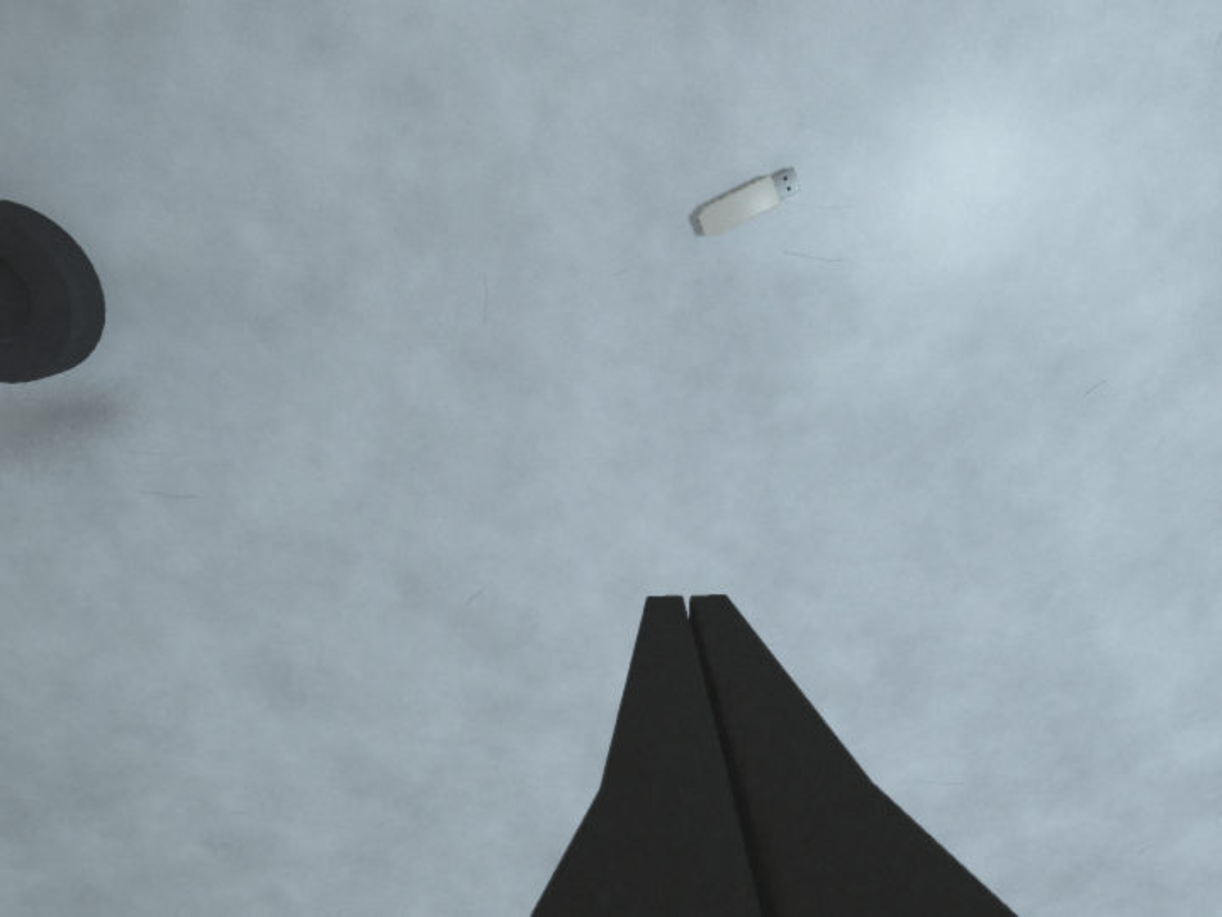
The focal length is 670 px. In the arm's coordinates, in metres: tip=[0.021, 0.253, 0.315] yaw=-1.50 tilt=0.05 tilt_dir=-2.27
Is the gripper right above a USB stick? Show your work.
USB stick: pixel (747, 202)
Spot straight below the gripper: (613, 327)
Error right in the image ≈ 0.069 m
Error up in the image ≈ 0.061 m
Image right, in the arm's axes = (cos(yaw), sin(yaw)) = (cos(-1.50), sin(-1.50)) = (0.071, -0.997)
Image up, in the arm's axes = (-sin(yaw), cos(yaw)) = (0.997, 0.071)
Move = error right * image right + error up * image up = 0.069 * (0.071, -0.997) + 0.061 * (0.997, 0.071) = (0.066, -0.064) m
Target = tip + move = (0.021, 0.253) + (0.066, -0.064) = (0.087, 0.189) m
Length of the move = sqrt(0.066^2 + (-0.064)^2) = 0.092 m
Lined up (within 0.02 m)? 0.092 >= 0.02, so no
